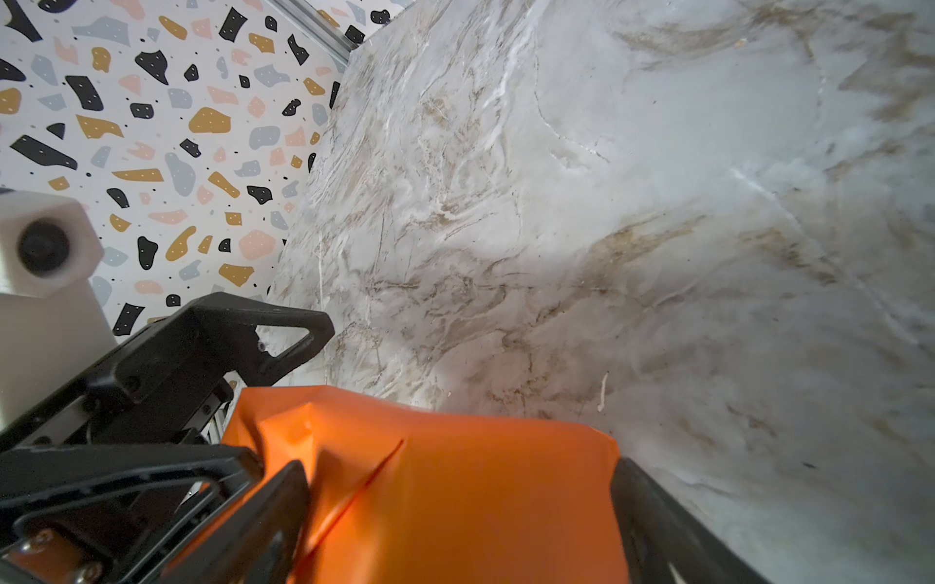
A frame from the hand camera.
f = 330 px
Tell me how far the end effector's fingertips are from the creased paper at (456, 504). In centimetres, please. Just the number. 1.1
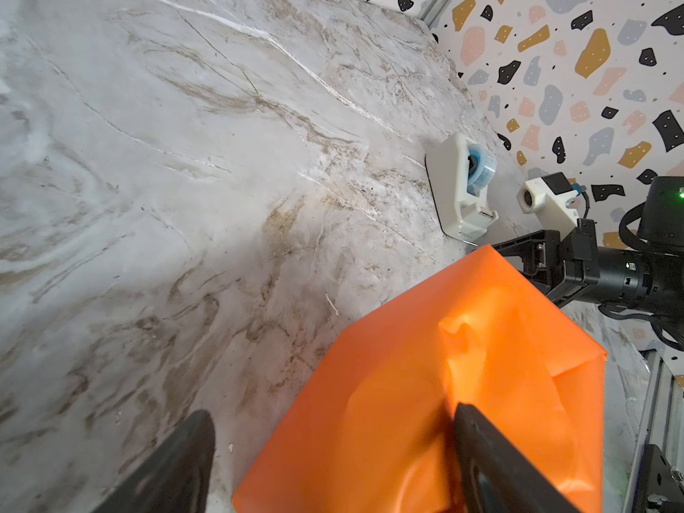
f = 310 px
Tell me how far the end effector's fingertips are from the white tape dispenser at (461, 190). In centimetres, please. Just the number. 31.1
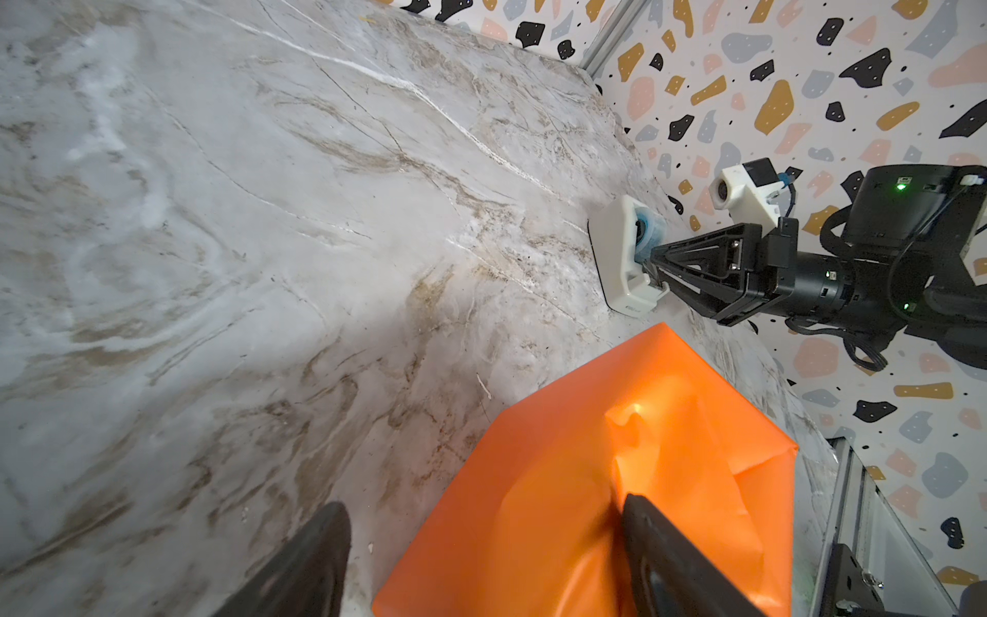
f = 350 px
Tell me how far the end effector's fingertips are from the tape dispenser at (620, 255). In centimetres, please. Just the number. 31.2
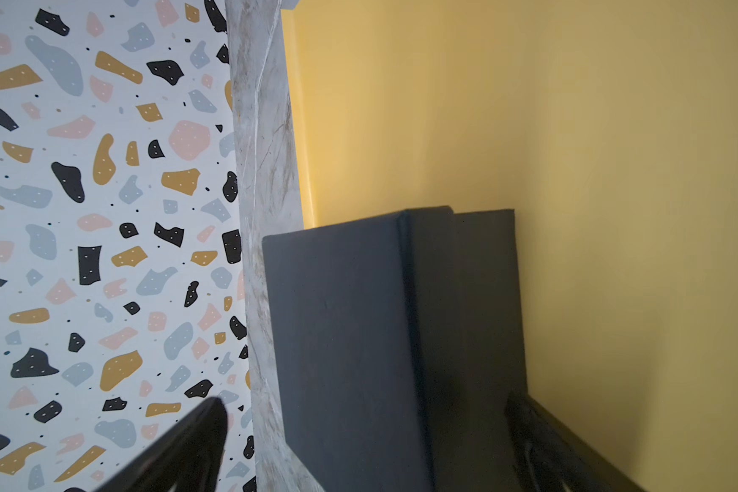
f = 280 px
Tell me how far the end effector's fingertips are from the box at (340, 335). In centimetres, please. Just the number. 2.8
